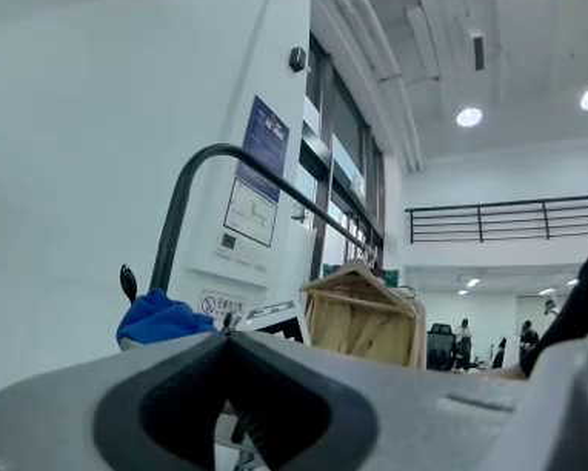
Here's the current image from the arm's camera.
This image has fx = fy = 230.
What is the depth value of the pole at (182, 188)? -> 28.6 centimeters
Could you check if the cloth at (160, 320) is closer to the camera than 41 centimeters? Yes or no? -> Yes
Quick one: depth of point (56, 303)? -> 37.7 centimeters
